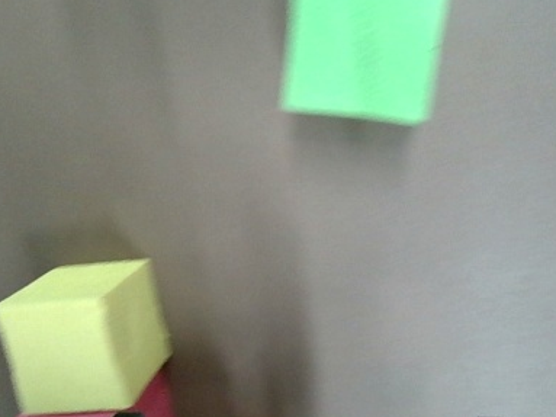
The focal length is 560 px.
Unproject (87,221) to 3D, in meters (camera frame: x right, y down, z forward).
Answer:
(-0.109, 0.008, 0.340)

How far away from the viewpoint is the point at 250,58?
298 millimetres

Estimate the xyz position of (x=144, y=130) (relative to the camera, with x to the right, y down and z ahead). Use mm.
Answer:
(-72, -42, 319)

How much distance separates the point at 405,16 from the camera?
0.732ft

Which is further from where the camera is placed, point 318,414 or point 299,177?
point 318,414

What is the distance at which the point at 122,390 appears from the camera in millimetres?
294

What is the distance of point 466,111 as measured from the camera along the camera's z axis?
28.2 centimetres

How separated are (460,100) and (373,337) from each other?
0.468 ft

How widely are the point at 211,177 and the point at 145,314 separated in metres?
0.086

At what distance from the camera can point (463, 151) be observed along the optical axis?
0.944ft

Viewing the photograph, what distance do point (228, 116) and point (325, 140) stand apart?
0.175ft

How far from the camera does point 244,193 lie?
317mm

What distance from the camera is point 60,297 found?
29.3cm

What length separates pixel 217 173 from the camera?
0.317 m

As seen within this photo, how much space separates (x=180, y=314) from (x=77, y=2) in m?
0.179

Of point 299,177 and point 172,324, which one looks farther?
point 172,324

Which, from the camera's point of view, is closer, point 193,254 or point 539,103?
point 539,103

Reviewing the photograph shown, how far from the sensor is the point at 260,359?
342 mm

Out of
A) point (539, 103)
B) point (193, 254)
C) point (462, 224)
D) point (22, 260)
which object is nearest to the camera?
point (539, 103)

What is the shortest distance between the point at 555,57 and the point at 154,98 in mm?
208

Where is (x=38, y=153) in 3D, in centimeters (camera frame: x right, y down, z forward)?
(-13.3, -3.0, 33.5)

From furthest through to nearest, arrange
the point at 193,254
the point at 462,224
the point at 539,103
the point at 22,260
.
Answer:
the point at 22,260 > the point at 193,254 > the point at 462,224 > the point at 539,103

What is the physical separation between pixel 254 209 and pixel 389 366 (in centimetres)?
12.2
